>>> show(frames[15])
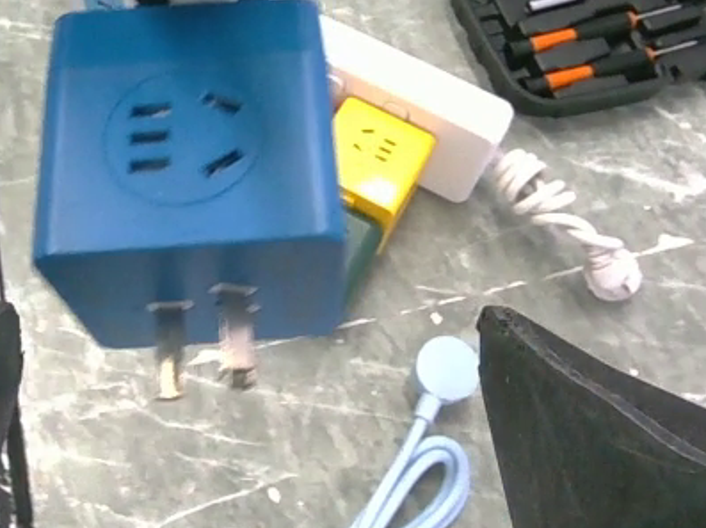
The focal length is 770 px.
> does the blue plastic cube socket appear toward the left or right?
left
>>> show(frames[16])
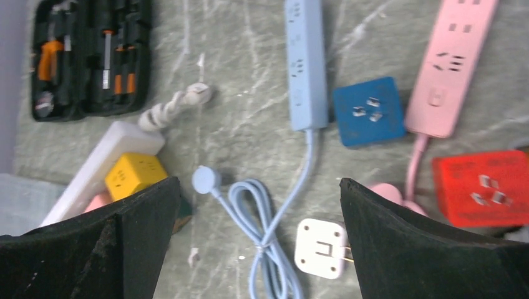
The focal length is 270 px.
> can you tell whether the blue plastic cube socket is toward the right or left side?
right
